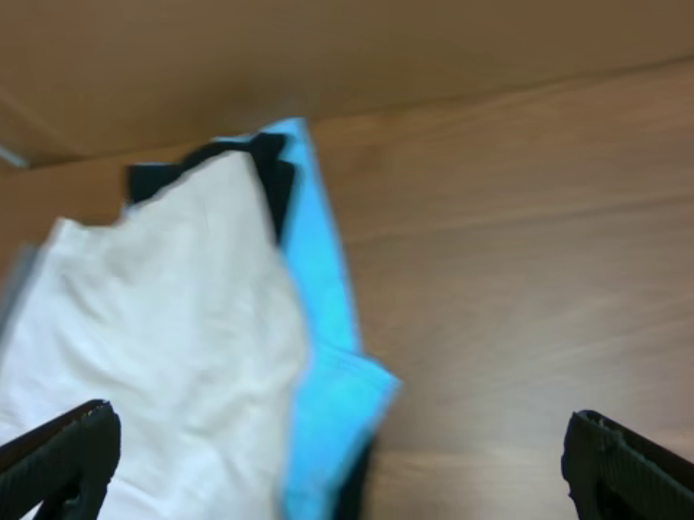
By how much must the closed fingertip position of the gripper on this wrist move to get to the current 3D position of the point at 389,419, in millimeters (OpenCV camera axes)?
(39, 108, 322)

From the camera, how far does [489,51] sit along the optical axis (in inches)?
18.72

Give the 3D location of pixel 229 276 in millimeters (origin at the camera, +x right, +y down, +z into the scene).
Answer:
(-108, 15, 430)

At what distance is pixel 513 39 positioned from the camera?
464 millimetres

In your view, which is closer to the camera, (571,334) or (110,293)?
(571,334)

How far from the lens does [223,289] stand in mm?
428

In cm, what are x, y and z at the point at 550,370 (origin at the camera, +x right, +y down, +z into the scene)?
(17.7, 9.6, 40.8)

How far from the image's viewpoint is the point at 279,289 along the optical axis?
1.415ft

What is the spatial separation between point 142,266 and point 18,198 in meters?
0.287

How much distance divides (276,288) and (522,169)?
28.0 cm

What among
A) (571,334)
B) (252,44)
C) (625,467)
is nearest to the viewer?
(625,467)

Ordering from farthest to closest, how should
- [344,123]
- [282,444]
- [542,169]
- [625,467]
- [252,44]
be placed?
[344,123], [542,169], [252,44], [282,444], [625,467]

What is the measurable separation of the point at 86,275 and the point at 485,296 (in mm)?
394

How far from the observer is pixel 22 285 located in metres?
0.488

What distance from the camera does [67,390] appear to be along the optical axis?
41.7 centimetres

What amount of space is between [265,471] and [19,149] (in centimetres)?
51.0

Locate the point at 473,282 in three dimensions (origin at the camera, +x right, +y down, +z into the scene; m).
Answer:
(0.121, 0.022, 0.451)

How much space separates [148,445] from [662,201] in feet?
1.693

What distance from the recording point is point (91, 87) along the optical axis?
0.486 meters

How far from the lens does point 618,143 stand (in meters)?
0.479

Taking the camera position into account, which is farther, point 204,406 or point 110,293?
point 110,293

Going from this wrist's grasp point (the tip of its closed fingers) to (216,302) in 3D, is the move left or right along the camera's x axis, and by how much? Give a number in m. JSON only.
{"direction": "left", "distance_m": 0.118}

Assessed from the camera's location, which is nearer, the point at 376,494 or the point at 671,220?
the point at 376,494

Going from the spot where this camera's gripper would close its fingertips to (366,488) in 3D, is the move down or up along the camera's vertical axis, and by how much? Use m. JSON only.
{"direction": "down", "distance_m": 0.161}

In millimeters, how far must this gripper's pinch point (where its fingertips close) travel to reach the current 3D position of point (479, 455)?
344

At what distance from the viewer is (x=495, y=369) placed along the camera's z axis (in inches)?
16.42

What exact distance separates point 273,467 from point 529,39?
1.519ft
